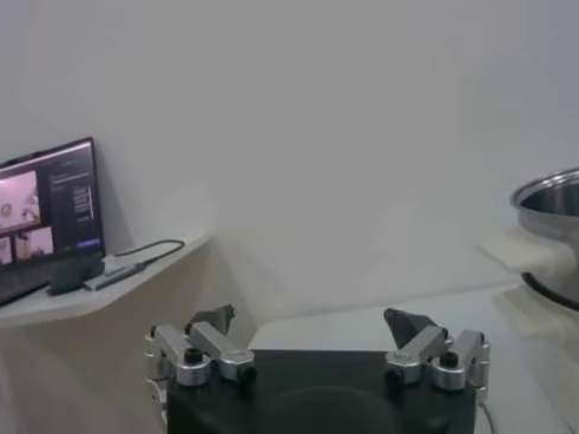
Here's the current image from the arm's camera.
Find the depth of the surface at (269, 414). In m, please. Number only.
0.130
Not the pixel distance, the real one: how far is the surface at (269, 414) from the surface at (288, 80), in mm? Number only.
670
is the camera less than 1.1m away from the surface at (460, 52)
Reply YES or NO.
YES
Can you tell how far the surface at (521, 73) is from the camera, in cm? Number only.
63.2
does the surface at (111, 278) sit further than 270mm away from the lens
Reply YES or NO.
YES
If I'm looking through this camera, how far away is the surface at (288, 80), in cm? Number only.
71.9
